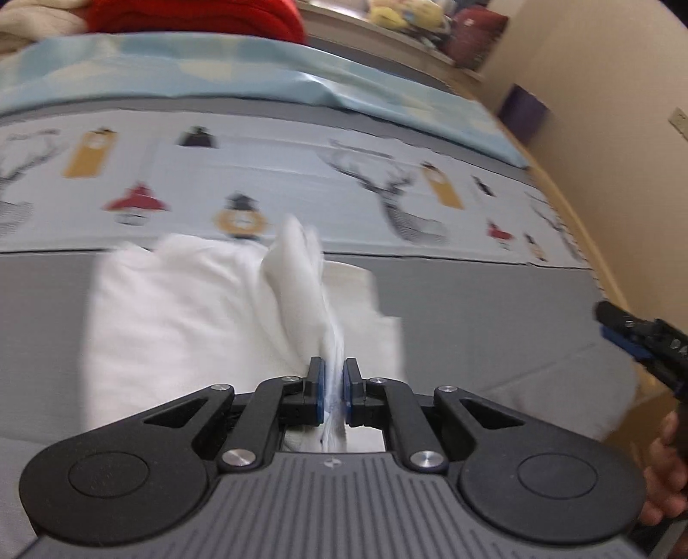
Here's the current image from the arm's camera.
- Less than 90 cm from the camera: is that where the printed sheet at (301, 172) is? Reply YES or NO. If it isn't there, say "not visible".
- YES
- Give a pixel on a can, and its distance along the optical axis in centimeters. If it isn't there, say "not visible".
- not visible
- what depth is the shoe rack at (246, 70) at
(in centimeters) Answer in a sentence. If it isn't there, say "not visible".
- not visible
- Tell me the distance from the camera to the grey bed cover at (495, 310). (in centimeters) Tell me briefly. If it isn't there, say "not visible".
- Close to 43.0 cm.
- Depth of pixel (314, 173) minus depth of the white garment at (194, 310) in centimeters? Answer in a sentence. If it isn't there, say "not visible".
- It's 22.3 cm farther away.
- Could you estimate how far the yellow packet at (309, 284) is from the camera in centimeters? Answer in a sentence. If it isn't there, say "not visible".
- not visible
